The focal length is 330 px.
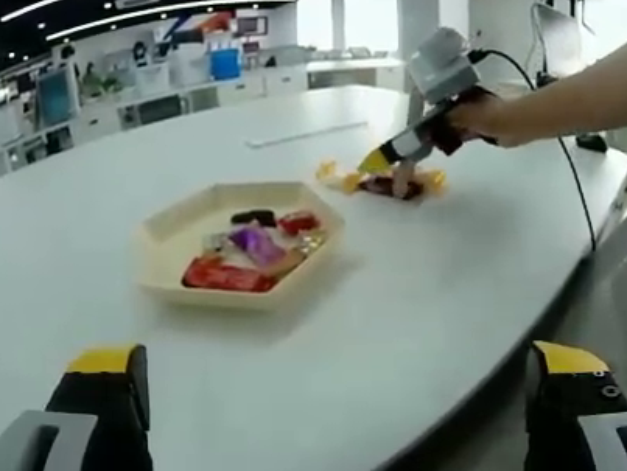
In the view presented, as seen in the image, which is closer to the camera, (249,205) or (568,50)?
(249,205)

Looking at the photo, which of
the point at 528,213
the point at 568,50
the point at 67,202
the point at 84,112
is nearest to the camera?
the point at 528,213

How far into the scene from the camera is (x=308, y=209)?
36.3 cm

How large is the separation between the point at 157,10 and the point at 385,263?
7.005 metres

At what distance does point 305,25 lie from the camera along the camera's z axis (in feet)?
17.279

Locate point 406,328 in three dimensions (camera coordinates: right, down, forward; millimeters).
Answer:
(68, 70, 231)

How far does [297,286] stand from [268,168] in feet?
0.995

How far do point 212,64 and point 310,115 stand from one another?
1924 mm

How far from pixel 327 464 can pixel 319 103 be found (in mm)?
1039

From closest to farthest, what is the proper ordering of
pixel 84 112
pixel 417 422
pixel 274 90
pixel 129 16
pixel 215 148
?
1. pixel 417 422
2. pixel 215 148
3. pixel 84 112
4. pixel 274 90
5. pixel 129 16

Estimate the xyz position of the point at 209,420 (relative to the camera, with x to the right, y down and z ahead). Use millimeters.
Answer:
(-66, 117, 176)

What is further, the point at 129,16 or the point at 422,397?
the point at 129,16

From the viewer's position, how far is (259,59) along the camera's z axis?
12.653ft

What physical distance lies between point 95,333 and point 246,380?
14.9 centimetres

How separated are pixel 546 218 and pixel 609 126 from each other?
0.149 m

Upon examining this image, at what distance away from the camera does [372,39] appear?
16.309 ft

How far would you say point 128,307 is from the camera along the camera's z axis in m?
0.264

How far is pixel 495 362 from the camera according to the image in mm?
192

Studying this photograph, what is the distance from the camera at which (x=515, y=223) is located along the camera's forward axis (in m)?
0.336

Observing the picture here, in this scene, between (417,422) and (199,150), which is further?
(199,150)

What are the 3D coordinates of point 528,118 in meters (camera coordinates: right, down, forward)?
(0.219, -0.116, 0.269)

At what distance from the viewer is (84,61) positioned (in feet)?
15.250

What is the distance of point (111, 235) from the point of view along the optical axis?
1.234 ft
